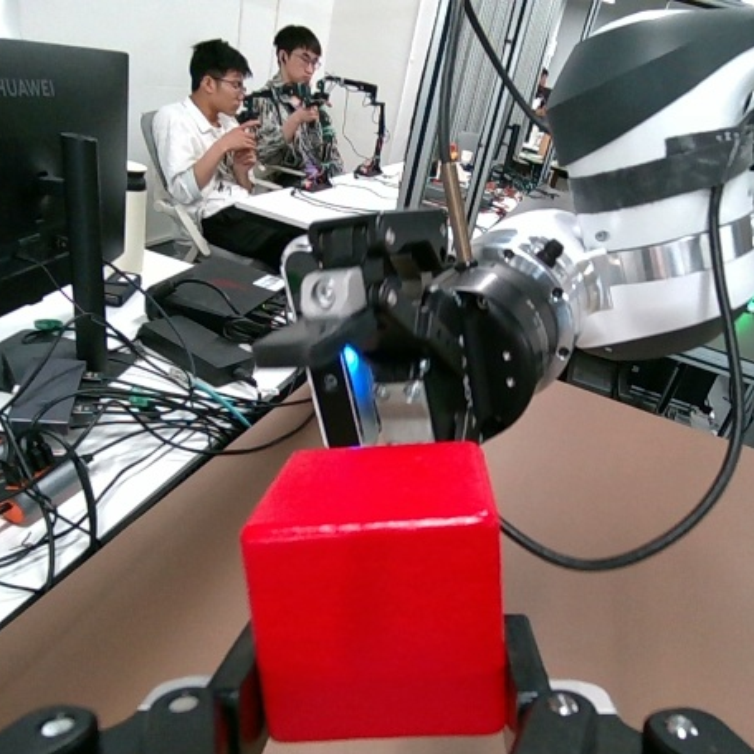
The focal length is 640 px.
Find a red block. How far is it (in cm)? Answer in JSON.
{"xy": [371, 541], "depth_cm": 12.3}
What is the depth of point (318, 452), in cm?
16.4
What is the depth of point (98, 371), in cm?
91.2
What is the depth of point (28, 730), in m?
0.104
